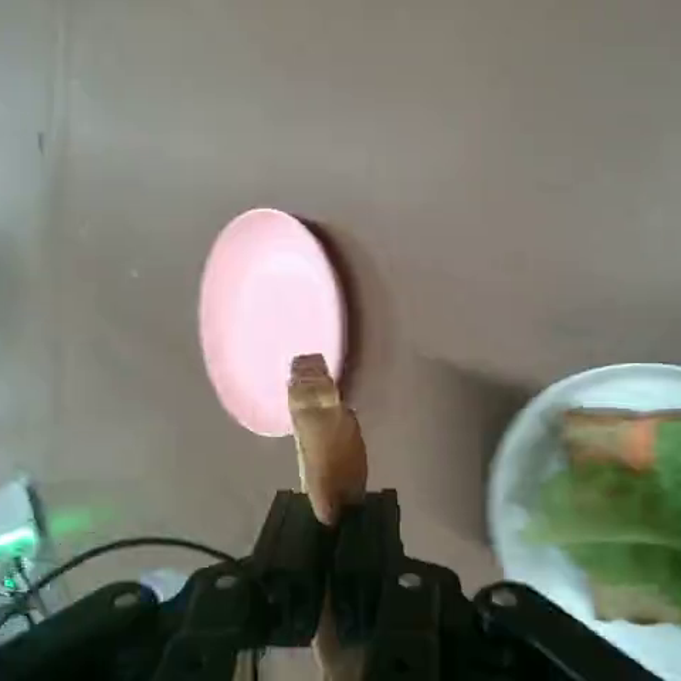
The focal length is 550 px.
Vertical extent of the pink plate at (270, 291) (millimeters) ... 25
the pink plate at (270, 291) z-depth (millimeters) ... 503
